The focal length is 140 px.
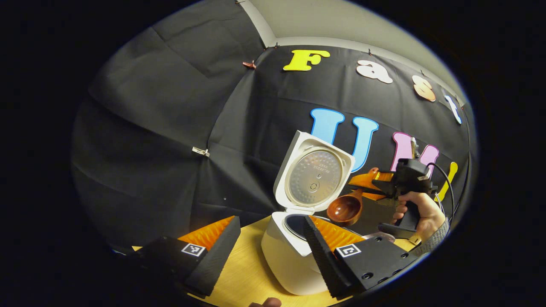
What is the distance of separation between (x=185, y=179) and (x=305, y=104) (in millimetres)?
736

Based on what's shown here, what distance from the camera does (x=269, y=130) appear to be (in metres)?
0.714

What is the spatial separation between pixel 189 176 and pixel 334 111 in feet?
2.587

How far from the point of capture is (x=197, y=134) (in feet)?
1.879

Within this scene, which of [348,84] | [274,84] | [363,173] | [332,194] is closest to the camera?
[332,194]

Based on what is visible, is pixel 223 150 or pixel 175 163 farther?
pixel 223 150

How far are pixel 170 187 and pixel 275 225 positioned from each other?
49.7cm

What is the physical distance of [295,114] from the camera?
669 mm

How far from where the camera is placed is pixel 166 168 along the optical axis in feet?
1.455

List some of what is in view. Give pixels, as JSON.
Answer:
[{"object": "grey knitted sleeve", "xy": [435, 241]}]

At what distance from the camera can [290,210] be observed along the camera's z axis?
1.313ft

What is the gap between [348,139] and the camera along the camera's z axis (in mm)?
556

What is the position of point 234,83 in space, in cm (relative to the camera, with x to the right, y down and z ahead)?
(-23.7, -51.2, 71.1)

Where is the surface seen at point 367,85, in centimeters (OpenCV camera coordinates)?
(53.6, -45.0, 53.1)

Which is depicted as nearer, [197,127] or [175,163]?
[175,163]

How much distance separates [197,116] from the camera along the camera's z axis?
550 millimetres

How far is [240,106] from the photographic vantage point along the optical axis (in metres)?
0.756

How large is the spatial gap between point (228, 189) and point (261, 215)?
0.281 metres
